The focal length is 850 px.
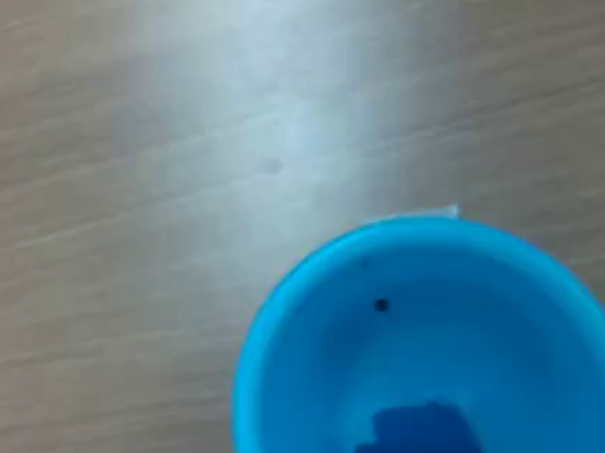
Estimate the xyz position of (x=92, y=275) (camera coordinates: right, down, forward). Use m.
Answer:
(-0.078, 0.018, 0.313)

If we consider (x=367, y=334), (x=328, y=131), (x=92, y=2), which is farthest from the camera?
(x=92, y=2)

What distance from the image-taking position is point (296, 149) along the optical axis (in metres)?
0.305

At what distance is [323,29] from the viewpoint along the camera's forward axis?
0.308 meters

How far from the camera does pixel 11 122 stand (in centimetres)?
32.6

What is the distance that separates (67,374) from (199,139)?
3.92 inches

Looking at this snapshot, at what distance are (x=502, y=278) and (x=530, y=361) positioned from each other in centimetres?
4.5

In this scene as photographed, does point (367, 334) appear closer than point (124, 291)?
Yes

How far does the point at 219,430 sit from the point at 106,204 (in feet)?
0.305

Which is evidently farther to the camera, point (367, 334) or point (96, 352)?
point (96, 352)

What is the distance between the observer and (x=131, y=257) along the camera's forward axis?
1.019ft

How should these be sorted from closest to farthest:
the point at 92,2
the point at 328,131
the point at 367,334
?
the point at 367,334 → the point at 328,131 → the point at 92,2

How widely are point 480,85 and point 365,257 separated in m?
0.100

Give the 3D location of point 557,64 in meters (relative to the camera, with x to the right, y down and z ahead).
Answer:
(0.085, -0.054, 0.292)

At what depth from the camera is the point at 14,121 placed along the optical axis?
0.326 m

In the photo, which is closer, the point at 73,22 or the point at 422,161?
the point at 422,161

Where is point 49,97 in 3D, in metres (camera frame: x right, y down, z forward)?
(-0.097, -0.049, 0.324)

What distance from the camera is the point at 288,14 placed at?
1.022 feet

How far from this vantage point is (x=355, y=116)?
303 mm

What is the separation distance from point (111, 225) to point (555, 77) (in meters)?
0.164

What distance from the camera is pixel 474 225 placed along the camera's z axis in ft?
0.713

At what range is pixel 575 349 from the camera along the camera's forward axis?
0.725ft

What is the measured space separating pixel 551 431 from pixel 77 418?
6.49 inches
